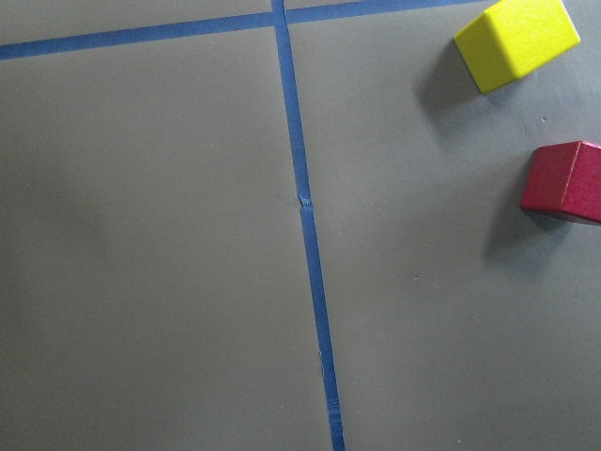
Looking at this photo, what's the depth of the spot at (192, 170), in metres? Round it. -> about 0.32 metres
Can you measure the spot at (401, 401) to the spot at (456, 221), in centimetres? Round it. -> about 15 centimetres
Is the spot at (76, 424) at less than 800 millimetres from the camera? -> yes
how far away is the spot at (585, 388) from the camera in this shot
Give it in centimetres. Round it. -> about 35 centimetres
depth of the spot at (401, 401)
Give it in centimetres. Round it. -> about 34 centimetres
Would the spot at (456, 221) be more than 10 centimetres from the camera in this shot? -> yes
